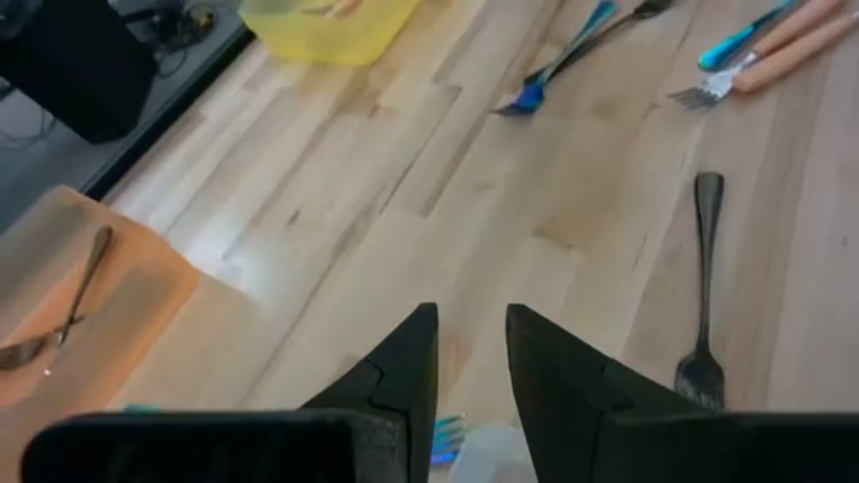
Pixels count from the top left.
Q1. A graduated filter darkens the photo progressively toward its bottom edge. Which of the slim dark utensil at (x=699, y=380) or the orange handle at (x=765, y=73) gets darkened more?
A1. the slim dark utensil

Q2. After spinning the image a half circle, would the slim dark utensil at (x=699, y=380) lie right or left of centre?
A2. left

